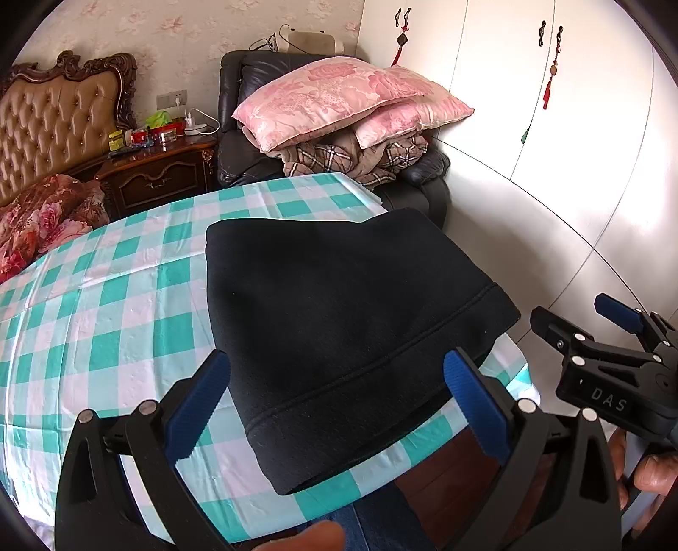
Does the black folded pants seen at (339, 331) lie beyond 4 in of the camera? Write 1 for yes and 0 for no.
1
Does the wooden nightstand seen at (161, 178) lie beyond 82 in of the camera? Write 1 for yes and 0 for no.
0
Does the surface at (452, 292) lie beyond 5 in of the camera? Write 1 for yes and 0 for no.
1
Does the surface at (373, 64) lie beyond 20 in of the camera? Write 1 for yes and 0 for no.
1
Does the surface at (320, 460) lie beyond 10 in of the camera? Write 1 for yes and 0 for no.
0
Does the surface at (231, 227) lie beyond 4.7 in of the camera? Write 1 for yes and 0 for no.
1
